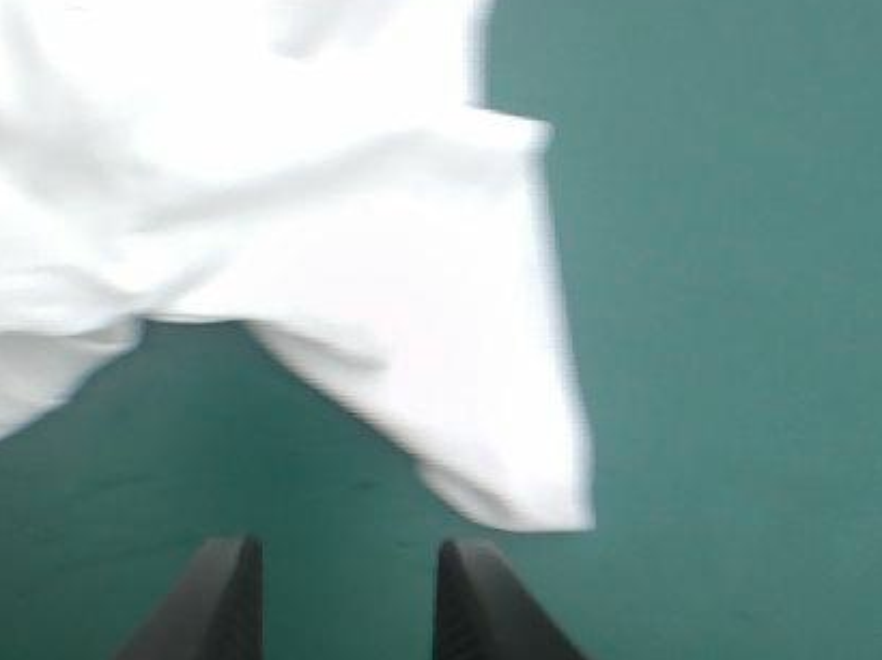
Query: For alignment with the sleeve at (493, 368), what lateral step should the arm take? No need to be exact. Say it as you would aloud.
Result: four centimetres to the right
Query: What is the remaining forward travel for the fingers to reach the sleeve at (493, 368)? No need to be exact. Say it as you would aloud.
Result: fourteen centimetres
